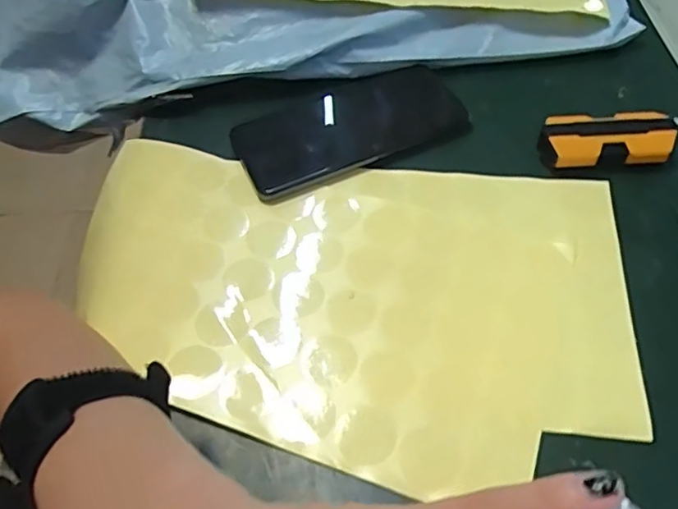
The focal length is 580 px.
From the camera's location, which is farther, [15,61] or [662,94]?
[15,61]

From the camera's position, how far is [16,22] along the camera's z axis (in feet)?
1.482

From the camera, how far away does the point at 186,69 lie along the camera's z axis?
430 millimetres

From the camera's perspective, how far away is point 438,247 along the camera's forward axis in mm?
351

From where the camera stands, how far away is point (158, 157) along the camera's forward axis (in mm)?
409

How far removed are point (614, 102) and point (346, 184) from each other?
20.5 cm

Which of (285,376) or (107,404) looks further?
(285,376)

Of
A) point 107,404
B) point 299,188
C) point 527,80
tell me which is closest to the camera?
point 107,404

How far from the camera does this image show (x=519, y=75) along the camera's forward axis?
432mm

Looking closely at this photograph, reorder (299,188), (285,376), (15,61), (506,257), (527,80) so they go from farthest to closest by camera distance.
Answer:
(15,61)
(527,80)
(299,188)
(506,257)
(285,376)

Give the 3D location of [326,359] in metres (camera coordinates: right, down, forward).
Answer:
(-0.007, 0.056, 0.313)

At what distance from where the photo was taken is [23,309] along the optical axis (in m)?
0.289

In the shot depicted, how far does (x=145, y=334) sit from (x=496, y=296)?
0.196 m

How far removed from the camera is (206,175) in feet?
1.287

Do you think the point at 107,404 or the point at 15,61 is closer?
the point at 107,404

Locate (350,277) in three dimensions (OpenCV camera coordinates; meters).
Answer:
(0.007, 0.014, 0.345)

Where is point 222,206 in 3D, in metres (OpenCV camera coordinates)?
(-0.075, -0.031, 0.372)

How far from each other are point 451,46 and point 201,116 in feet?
0.634

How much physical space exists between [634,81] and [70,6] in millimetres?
426

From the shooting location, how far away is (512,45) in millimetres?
439

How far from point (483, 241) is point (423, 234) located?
0.036m

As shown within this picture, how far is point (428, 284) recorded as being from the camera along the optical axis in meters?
0.336

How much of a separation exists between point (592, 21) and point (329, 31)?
0.197 m
